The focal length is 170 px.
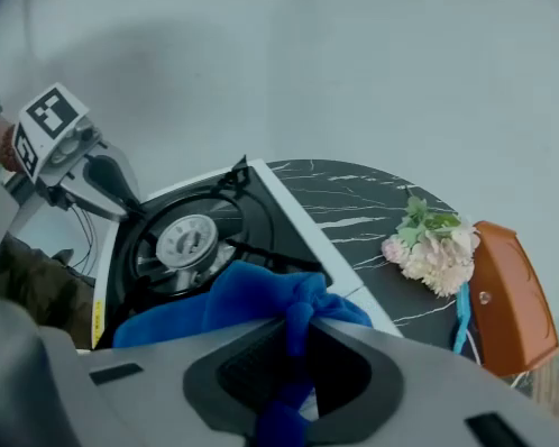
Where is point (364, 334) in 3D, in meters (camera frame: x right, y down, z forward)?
(0.042, 0.056, 0.069)

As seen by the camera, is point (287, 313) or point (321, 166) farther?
point (321, 166)

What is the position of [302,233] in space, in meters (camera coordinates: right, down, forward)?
(0.022, 0.009, 0.163)

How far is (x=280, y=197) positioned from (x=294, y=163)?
27.4 cm

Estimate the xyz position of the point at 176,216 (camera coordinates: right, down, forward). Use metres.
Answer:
(-0.131, -0.011, 0.204)

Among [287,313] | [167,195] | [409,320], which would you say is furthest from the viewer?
[167,195]

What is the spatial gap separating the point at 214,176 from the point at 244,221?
4.61 inches

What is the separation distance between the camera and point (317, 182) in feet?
1.244

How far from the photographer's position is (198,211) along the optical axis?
0.204 meters

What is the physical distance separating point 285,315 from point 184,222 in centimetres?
15.4

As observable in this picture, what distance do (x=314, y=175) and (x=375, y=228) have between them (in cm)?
19.5

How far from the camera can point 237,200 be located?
20.4 cm

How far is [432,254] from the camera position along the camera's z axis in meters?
0.169

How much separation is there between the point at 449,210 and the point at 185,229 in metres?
0.544

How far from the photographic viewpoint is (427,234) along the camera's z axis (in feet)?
0.576

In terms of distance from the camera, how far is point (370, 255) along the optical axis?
0.238 meters

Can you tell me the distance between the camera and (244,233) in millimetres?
167

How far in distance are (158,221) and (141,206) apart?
70 millimetres

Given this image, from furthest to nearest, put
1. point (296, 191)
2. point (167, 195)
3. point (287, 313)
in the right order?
point (296, 191) → point (167, 195) → point (287, 313)

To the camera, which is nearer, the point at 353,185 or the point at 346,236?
the point at 346,236

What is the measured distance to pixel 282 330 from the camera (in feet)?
0.287

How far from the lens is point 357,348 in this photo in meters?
0.058
